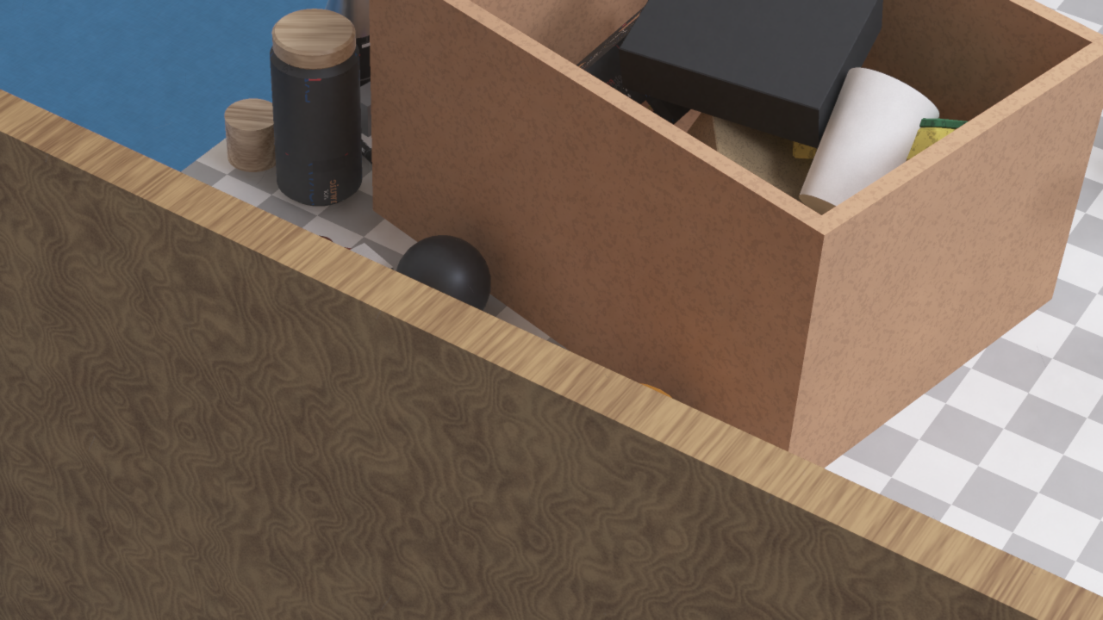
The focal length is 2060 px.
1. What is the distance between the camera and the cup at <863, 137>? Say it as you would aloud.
One hundred thirty-five centimetres.
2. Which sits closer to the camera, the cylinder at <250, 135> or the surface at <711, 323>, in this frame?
The surface at <711, 323>.
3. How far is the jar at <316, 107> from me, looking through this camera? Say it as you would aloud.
One hundred forty-seven centimetres.
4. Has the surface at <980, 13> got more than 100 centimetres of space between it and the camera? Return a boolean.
True
